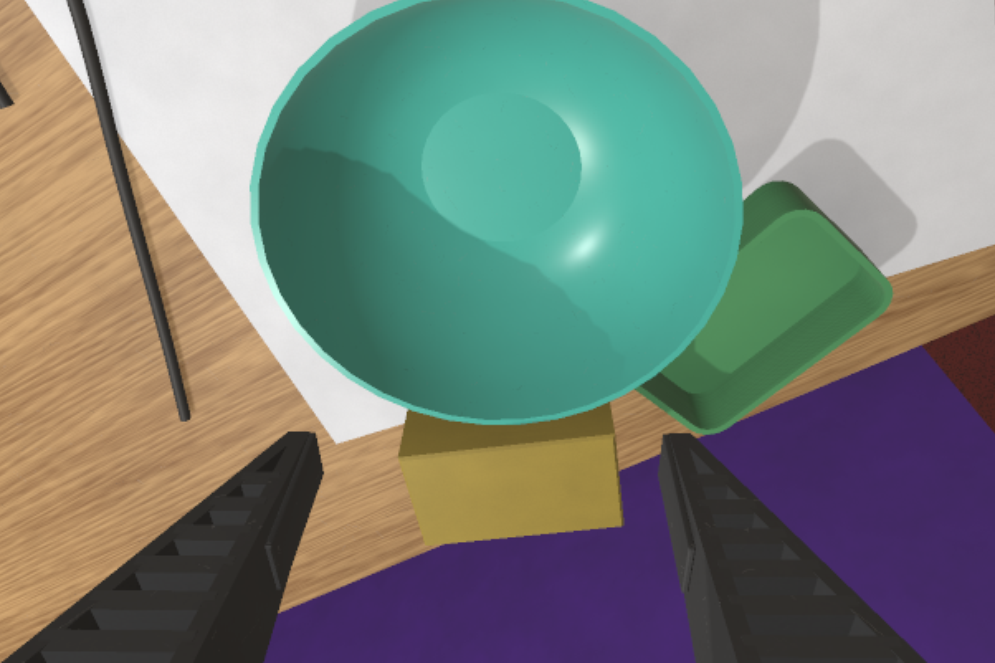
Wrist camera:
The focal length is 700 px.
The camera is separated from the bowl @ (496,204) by 33.3 centimetres.
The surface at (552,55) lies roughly 18.4 centimetres from the fingertips.
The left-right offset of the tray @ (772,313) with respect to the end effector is 13.5 centimetres right.
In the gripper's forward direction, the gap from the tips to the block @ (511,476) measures 11.0 centimetres.
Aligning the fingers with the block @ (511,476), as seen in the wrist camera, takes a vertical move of 12.2 centimetres down.
